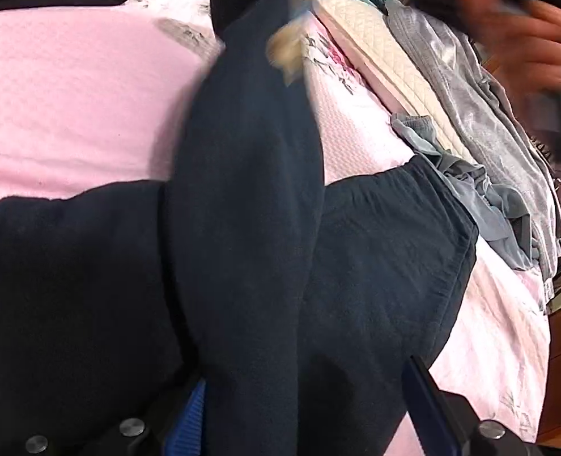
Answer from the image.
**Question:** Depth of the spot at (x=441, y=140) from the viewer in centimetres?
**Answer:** 56.1 centimetres.

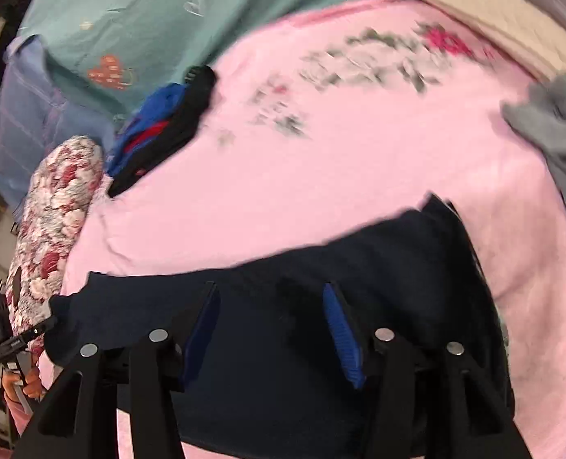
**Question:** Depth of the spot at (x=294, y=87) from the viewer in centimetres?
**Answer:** 29.1 centimetres.

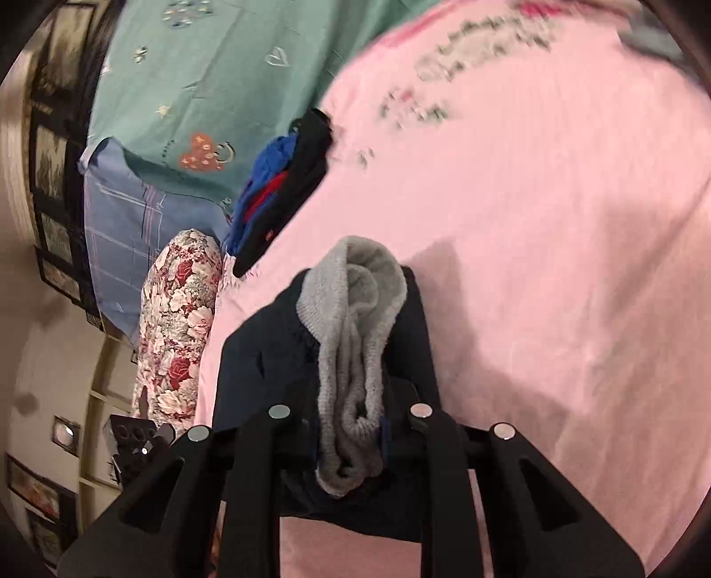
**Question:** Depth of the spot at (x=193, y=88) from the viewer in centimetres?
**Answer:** 42.4 centimetres.

